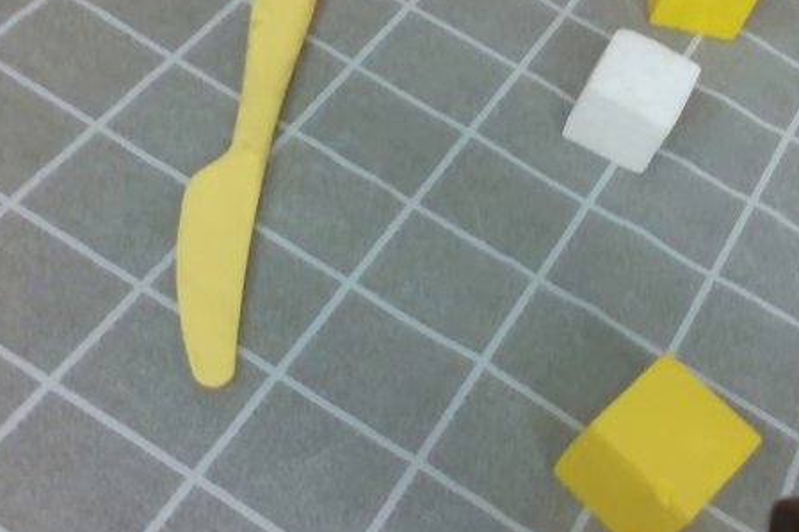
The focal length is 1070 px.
Query: Which direction, right or left, would you tug the yellow cube at (x=653, y=459) to get it farther from the middle of the image? Format: JSON
Result: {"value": "right"}
Query: Would a gripper starting at the left edge of the image have more or less risk of hitting the yellow cube at (x=653, y=459) than one at the right edge? Format: JSON
Result: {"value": "less"}
